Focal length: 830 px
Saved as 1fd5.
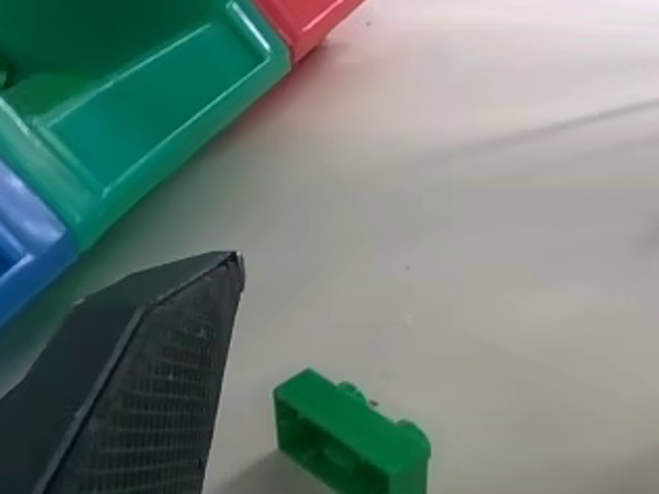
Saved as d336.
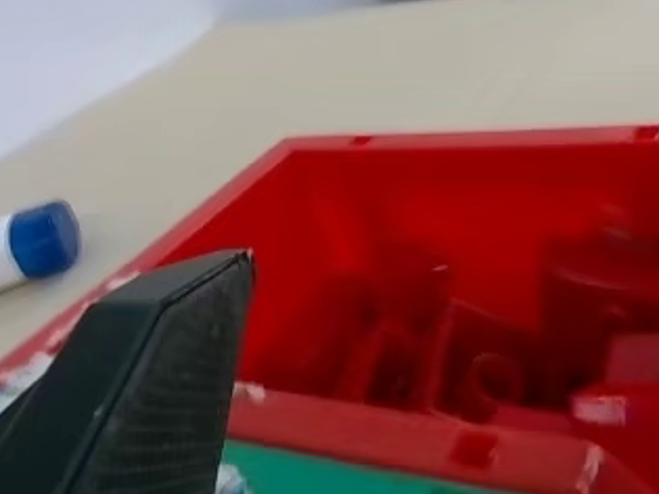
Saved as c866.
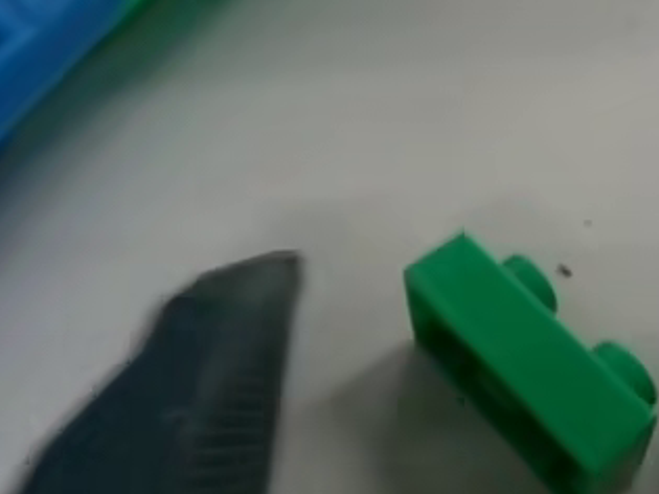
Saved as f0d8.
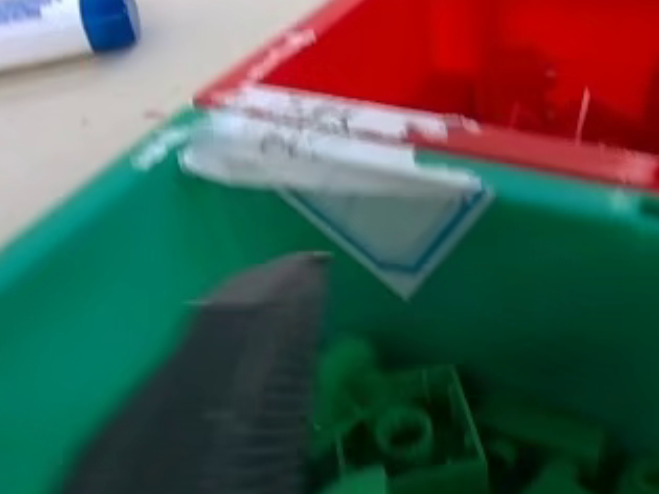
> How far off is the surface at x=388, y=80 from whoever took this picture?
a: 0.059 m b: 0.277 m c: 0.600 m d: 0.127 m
b: 0.277 m
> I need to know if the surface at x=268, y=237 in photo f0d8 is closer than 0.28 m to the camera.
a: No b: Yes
b: Yes
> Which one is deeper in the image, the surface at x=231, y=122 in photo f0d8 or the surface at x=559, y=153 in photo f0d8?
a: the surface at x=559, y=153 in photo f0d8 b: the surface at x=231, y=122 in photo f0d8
b: the surface at x=231, y=122 in photo f0d8
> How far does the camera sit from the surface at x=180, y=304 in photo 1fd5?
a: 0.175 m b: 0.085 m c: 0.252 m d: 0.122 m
b: 0.085 m
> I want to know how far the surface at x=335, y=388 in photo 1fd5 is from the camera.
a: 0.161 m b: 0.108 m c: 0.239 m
a: 0.161 m
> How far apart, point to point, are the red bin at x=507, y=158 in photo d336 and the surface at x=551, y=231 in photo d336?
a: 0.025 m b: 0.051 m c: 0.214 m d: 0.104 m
a: 0.025 m
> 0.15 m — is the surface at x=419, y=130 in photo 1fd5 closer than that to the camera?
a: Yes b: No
b: No
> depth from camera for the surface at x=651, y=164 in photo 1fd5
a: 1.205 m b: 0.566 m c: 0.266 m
c: 0.266 m
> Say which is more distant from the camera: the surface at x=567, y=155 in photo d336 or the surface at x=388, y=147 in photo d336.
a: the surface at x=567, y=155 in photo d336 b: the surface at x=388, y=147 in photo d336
b: the surface at x=388, y=147 in photo d336
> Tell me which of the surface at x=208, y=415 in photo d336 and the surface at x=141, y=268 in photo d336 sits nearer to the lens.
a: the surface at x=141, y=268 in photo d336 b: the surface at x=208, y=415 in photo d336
b: the surface at x=208, y=415 in photo d336
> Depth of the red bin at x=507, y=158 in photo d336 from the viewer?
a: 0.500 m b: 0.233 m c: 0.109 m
b: 0.233 m
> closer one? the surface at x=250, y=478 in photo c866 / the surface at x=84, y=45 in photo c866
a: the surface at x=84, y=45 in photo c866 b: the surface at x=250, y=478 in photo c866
b: the surface at x=250, y=478 in photo c866
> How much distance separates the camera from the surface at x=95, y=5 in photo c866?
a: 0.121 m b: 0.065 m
a: 0.121 m
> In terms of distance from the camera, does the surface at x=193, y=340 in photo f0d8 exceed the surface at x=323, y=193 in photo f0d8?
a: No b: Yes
a: No
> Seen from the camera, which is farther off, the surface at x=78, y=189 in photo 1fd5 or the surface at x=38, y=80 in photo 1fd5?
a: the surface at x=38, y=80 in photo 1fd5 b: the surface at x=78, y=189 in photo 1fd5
a: the surface at x=38, y=80 in photo 1fd5
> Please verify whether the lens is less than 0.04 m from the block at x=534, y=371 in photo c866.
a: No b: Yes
a: No
